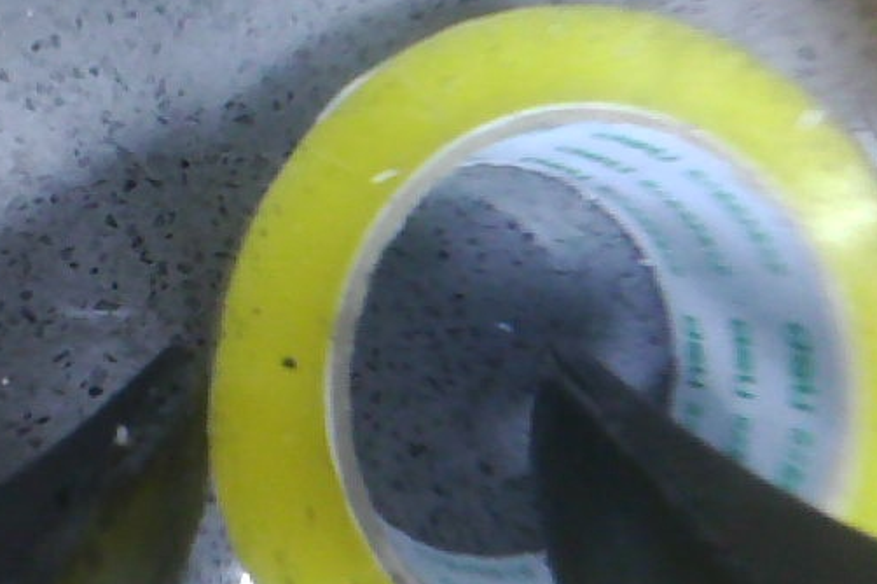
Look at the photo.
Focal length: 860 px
Getting the TCP in line with the tape located at (759, 214) takes 6 centimeters to the right and 2 centimeters up.
